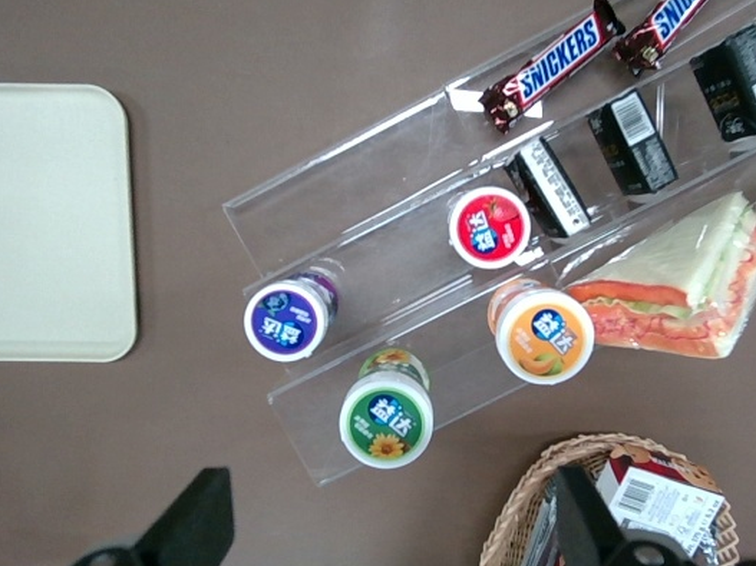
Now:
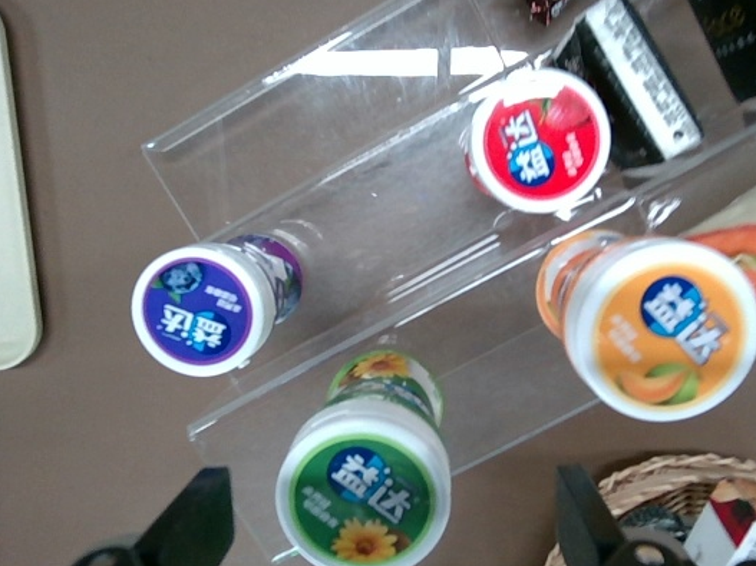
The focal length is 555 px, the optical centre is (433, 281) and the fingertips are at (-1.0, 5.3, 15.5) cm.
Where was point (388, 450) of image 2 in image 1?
[400, 396]
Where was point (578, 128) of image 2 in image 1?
[512, 221]
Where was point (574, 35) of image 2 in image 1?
[514, 159]
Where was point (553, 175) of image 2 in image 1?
[496, 247]
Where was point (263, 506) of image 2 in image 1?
[313, 446]
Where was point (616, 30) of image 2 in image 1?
[538, 160]
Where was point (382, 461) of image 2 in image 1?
[397, 402]
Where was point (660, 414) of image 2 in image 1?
[542, 381]
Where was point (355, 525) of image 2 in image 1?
[381, 437]
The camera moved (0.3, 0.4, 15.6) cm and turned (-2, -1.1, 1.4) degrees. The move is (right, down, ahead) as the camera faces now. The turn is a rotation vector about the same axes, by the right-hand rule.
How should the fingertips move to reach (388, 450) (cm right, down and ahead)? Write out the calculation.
Match in image 1: (400, 396)
Lens distortion: small
With the camera's turn undone = (400, 396) rotated by (2, 1.1, -1.4) degrees = (413, 376)
Disparity in y = 376 - 450 = -74 px
Pixels from centre = 376 - 281 = 95 px
Depth = (focal length · move down - pixels from centre · move ahead) / disparity = (555 · 0.4 - 95 · 15.6) / (-74) = (222 - 1482) / (-74) = -1260 / (-74) = 17.0 cm
Right of the camera = (x - centre x) · depth / focal length = (388 - 433) · 17.0 / 555 = -1.4 cm
Down from the camera = (y - centre y) · depth / focal length = (450 - 281) · 17.0 / 555 = 5.2 cm
From the fingertips = (right, down, depth) - fingertips = (-1.4, 5.2, 17.0) - (-1.0, 5.3, 15.5) = (-0.4, -0.1, 1.5) cm
Would closing now pinch that exact spot? no
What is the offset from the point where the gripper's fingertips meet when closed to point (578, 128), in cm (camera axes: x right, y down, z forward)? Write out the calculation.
Match in image 1: (512, 221)
Lens distortion: small
With the camera's turn undone = (512, 221) rotated by (2, 1.1, -1.4) degrees = (522, 199)
Disparity in y = 199 - 128 = 71 px
Pixels from centre = 199 - 281 = -82 px
Depth = (focal length · move down - pixels from centre · move ahead) / disparity = (555 · 0.4 - (-82) · 15.6) / 71 = (222 - (-1279.2)) / 71 = 1501.2 / 71 = 21.1 cm
Right of the camera = (x - centre x) · depth / focal length = (578 - 433) · 21.1 / 555 = 5.5 cm
Down from the camera = (y - centre y) · depth / focal length = (128 - 281) · 21.1 / 555 = -5.8 cm
From the fingertips = (right, down, depth) - fingertips = (5.5, -5.8, 21.1) - (-1.0, 5.3, 15.5) = (6.5, -11.1, 5.6) cm
Would closing now pinch that exact spot? no
